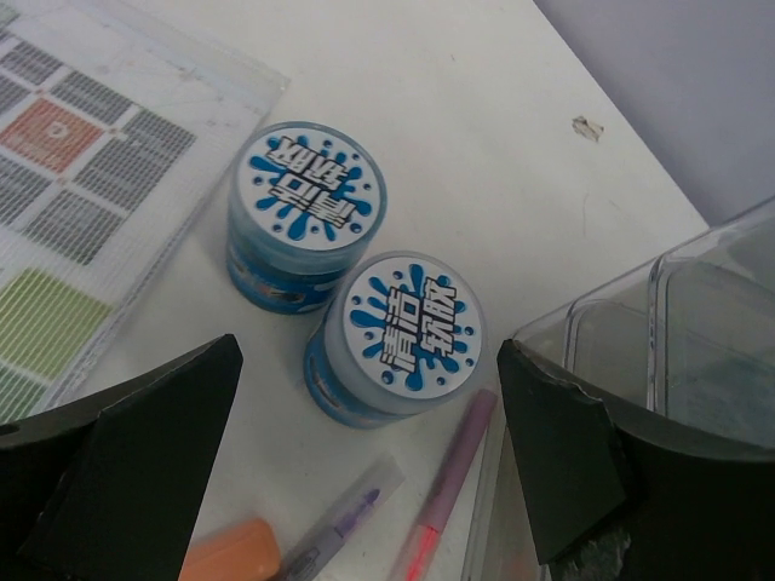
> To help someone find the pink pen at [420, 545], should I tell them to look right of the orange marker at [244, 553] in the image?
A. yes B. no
A. yes
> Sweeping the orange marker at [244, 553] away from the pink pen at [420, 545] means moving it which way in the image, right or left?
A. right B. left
B. left
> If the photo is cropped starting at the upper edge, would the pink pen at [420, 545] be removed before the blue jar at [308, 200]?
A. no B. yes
A. no
